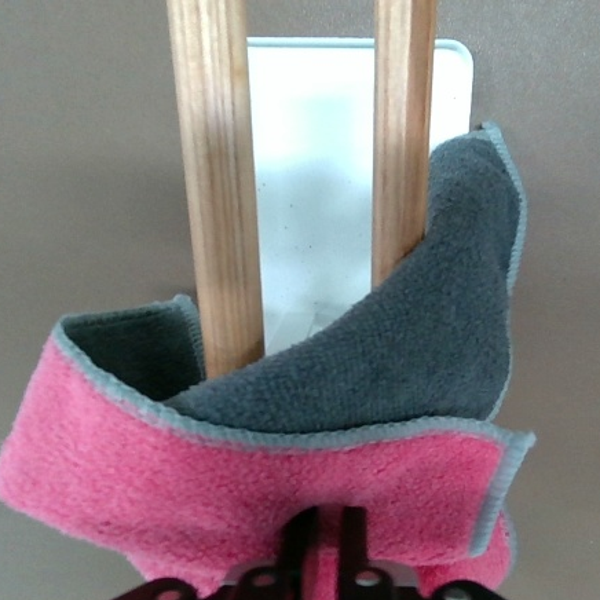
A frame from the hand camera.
Input: fingertips to the cloth near (x=168, y=467), full move in tool frame pls
A rough figure will do. Tell me briefly.
Output: About 1 in left, 2 in up and 2 in back.
